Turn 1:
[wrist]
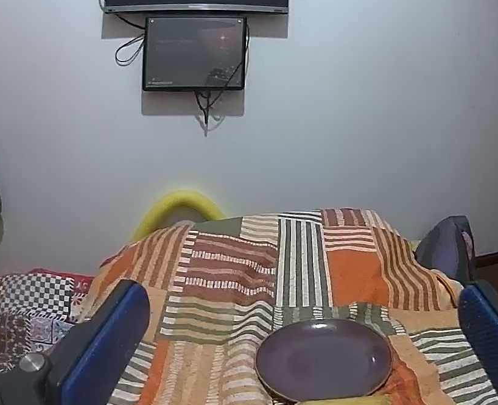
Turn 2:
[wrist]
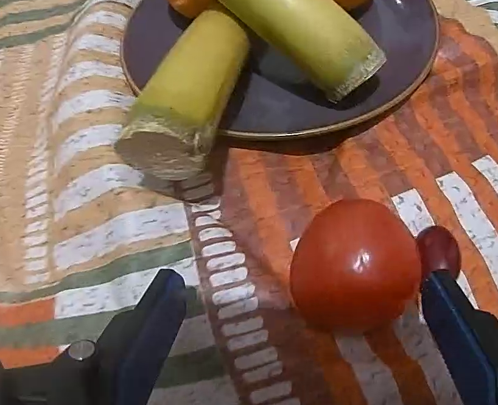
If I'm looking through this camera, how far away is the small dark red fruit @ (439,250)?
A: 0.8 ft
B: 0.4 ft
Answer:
B
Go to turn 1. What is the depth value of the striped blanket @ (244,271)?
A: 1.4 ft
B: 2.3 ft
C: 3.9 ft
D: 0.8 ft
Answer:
B
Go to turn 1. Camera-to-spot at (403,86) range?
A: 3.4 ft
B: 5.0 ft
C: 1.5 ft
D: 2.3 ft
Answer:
B
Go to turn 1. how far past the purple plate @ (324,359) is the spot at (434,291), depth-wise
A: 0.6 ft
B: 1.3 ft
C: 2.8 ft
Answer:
A
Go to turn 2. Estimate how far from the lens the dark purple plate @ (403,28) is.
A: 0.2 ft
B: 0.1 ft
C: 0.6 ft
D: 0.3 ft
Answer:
C
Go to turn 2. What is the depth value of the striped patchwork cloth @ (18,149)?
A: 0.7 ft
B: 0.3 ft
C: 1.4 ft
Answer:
A
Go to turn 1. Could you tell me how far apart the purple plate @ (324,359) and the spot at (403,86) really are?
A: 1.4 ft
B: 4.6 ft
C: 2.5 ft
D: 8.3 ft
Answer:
B
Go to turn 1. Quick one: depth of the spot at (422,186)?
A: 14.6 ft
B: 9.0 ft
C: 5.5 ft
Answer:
C
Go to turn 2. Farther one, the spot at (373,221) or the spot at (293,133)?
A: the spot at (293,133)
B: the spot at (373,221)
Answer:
A
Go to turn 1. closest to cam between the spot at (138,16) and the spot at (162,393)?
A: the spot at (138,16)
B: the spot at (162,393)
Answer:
B
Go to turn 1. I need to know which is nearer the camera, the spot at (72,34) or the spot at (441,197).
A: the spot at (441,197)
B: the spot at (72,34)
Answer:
B
